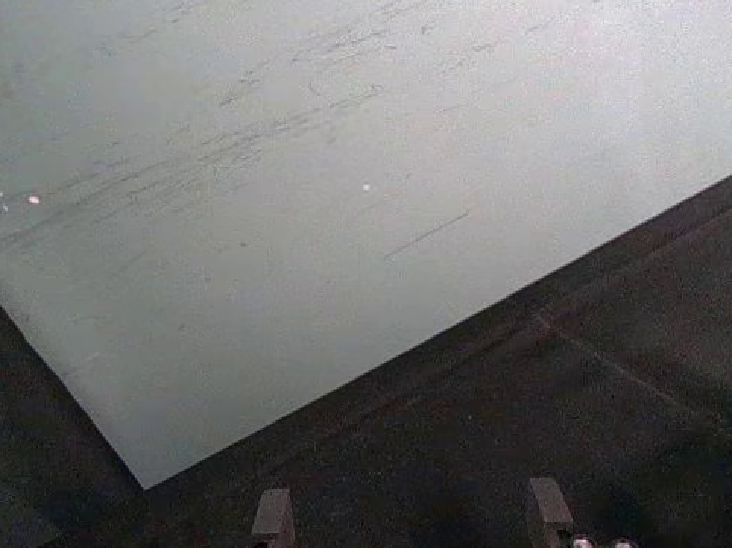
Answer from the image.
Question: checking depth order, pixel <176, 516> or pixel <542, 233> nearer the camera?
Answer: pixel <176, 516>

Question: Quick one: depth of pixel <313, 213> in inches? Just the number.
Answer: 27.9

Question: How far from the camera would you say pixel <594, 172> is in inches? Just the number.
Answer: 32.1

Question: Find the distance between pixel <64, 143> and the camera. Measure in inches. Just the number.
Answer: 24.0

